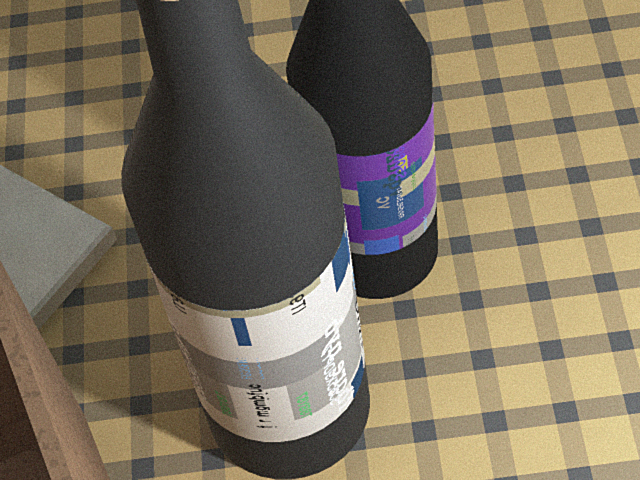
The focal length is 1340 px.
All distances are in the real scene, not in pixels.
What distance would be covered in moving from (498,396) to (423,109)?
146mm

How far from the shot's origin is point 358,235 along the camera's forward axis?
23.76 inches

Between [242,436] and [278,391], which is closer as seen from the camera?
[278,391]

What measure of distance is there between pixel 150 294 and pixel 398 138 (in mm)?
176

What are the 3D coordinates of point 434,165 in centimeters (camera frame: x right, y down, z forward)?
(5.1, -3.3, 59.9)

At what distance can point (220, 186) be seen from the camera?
0.432 metres

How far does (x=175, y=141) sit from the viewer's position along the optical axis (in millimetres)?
427

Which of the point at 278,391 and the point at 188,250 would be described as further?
the point at 278,391

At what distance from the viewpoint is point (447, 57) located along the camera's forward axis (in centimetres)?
72.9

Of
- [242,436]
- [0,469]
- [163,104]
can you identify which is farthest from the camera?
[0,469]

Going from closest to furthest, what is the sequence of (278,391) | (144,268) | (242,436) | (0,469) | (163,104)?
(163,104), (278,391), (242,436), (0,469), (144,268)

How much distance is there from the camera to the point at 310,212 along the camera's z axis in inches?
17.77

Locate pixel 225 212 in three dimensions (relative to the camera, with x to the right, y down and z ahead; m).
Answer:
(-0.031, -0.009, 0.438)

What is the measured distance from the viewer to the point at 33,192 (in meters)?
0.686

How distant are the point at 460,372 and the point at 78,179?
230mm

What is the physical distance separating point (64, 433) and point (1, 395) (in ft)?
0.380

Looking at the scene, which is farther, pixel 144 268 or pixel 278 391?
pixel 144 268

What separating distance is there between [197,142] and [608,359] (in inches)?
10.81

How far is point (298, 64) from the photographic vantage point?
0.536 m

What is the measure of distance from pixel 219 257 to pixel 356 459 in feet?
0.618

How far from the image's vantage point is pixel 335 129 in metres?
0.541

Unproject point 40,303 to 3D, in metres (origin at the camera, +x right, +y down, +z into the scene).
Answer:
(-0.135, 0.031, 0.649)

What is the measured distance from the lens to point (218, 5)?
38.8 centimetres
